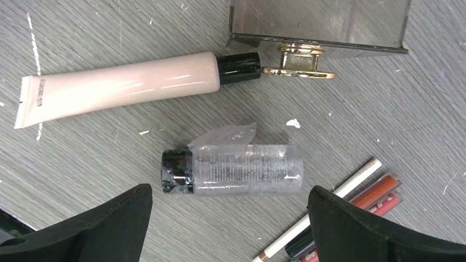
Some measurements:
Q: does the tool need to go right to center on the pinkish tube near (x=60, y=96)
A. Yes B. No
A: B
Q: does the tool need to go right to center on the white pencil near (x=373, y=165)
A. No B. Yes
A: B
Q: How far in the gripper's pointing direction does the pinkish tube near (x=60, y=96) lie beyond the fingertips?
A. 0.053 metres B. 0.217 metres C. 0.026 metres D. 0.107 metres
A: A
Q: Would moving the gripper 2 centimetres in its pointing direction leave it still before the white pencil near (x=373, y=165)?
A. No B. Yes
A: B
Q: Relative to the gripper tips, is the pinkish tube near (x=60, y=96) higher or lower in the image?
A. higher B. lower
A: A
